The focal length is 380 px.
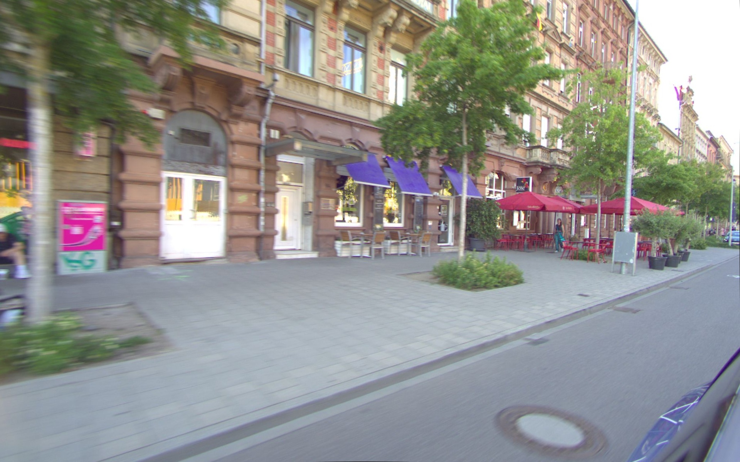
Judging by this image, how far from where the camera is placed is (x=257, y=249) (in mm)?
10869

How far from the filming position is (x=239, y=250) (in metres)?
10.3

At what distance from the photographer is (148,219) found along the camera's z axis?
8829 millimetres

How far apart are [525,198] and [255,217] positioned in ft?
39.4

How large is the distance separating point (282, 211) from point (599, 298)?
29.2ft

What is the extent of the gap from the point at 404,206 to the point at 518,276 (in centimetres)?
694

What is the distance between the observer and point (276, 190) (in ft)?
39.4

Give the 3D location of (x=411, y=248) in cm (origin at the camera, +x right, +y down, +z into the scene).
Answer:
(180, 84, 1492)

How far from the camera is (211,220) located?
10.0 meters

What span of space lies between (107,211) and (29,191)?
1.41m

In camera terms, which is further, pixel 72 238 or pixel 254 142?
pixel 254 142

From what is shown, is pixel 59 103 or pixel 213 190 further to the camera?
pixel 213 190

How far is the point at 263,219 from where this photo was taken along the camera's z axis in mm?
10704

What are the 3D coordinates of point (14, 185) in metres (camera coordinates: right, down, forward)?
(-7.23, -0.81, 7.90)

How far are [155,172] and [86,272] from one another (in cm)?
252

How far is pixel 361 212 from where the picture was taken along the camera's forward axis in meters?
13.9

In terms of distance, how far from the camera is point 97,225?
7841 millimetres

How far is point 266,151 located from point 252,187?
107cm

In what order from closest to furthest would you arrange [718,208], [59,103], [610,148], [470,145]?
[59,103] → [470,145] → [610,148] → [718,208]

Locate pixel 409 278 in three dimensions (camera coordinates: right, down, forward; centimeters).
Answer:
(101, 114, 860)

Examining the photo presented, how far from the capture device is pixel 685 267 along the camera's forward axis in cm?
1319

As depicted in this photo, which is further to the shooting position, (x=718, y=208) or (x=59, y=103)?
(x=718, y=208)

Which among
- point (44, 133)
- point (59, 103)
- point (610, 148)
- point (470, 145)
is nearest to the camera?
point (44, 133)
